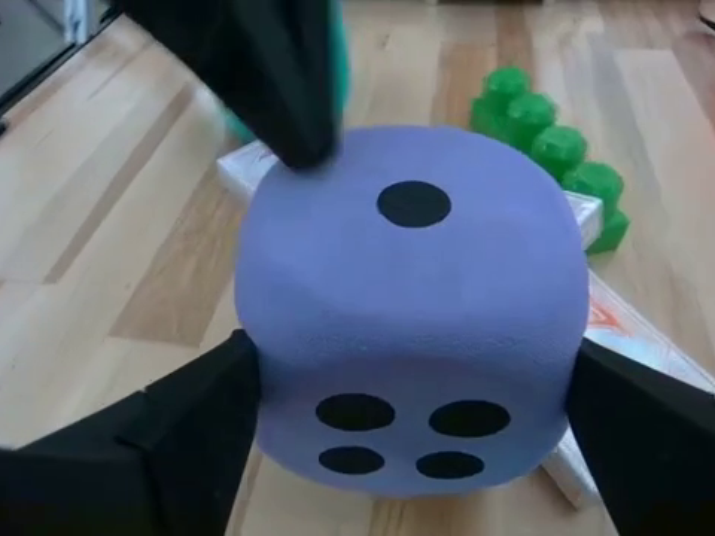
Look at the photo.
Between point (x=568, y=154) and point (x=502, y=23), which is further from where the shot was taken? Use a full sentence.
Of point (x=502, y=23) and point (x=568, y=154), the more remote from the camera is point (x=502, y=23).
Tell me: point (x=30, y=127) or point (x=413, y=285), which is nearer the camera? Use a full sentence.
Of point (x=30, y=127) and point (x=413, y=285), the one in front from the camera's view is point (x=413, y=285).
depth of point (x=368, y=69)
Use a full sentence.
Point (x=368, y=69) has a depth from the camera of 37.7 centimeters.
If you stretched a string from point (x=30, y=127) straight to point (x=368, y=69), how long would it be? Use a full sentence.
As the crow flies, point (x=30, y=127) to point (x=368, y=69) is 25.2 centimeters.
